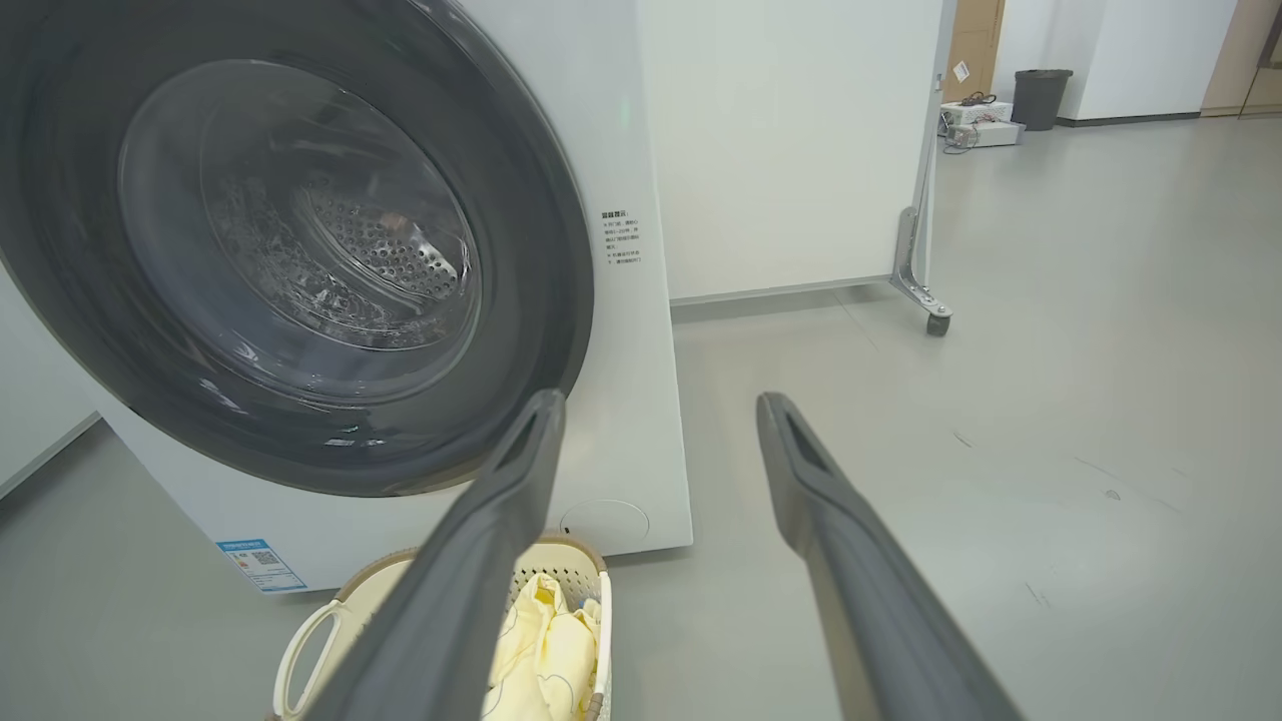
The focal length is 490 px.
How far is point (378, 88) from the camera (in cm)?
33.0
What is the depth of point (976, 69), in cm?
256.9
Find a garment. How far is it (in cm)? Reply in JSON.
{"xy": [549, 637], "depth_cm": 49.4}
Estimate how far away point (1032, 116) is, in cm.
246.5
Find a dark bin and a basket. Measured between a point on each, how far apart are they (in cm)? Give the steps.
Dark bin: pixel (1039, 83), depth ≈ 237.9 cm
Basket: pixel (558, 557), depth ≈ 54.4 cm
Difference in the image plane ≈ 272.0 cm
Depth difference = 237.9 - 54.4 = 183.5 cm
Straight-line distance = √(difference in the image plane² + depth difference²) = √(272.0² + 183.5²) = 328.1 cm
